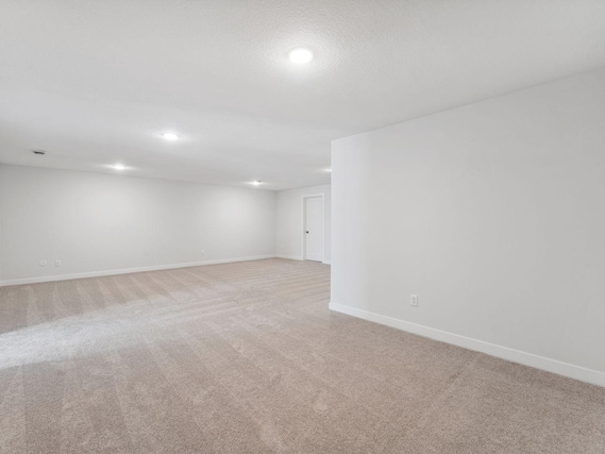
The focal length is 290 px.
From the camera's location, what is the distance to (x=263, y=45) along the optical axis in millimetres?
1869

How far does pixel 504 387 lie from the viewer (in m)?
2.19

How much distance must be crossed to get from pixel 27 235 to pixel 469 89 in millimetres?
7714

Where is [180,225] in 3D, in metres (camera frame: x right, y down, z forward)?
(-3.32, -0.03, 7.88)

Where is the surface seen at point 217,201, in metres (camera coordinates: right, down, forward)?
(-2.52, -0.76, 8.63)

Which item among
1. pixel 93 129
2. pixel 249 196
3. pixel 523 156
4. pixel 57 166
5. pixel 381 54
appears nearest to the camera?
pixel 381 54

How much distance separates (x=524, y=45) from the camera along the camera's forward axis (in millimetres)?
1921

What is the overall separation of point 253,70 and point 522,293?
2880mm

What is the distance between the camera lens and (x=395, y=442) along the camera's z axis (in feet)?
5.32

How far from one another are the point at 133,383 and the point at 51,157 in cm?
484

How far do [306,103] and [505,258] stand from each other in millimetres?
2309

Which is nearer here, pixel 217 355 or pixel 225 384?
pixel 225 384

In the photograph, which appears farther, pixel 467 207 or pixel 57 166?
pixel 57 166

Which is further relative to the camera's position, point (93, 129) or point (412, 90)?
point (93, 129)

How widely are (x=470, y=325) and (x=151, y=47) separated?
3.49m

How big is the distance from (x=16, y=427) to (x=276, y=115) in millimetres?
3131

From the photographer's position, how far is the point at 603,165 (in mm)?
2208

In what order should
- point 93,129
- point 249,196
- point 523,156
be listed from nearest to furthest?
point 523,156, point 93,129, point 249,196

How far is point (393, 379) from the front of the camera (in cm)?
229

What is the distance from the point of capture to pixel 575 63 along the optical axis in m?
2.15

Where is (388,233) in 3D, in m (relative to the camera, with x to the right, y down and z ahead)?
(1.01, 0.07, 3.49)

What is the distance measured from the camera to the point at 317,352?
2.73 m

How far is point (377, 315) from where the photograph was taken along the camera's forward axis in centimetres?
358
